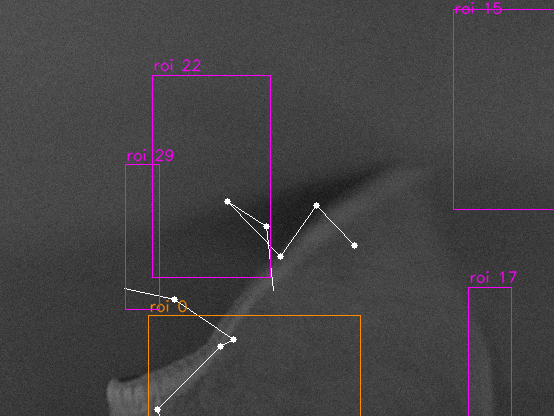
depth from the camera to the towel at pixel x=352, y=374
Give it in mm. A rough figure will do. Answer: approx. 226 mm
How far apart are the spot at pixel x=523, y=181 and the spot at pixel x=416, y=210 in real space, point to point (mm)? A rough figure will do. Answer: approx. 38 mm
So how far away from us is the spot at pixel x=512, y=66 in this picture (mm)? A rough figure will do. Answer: approx. 245 mm
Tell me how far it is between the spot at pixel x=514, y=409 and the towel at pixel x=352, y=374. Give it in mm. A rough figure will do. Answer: approx. 77 mm
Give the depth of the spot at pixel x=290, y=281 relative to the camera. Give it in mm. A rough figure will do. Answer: approx. 223 mm
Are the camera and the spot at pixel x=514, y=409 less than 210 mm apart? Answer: no
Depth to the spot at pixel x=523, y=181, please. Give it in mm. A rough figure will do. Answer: approx. 252 mm
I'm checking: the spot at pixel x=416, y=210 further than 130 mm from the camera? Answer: yes
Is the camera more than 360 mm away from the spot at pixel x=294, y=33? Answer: no
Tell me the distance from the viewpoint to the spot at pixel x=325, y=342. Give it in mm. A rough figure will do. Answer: approx. 224 mm
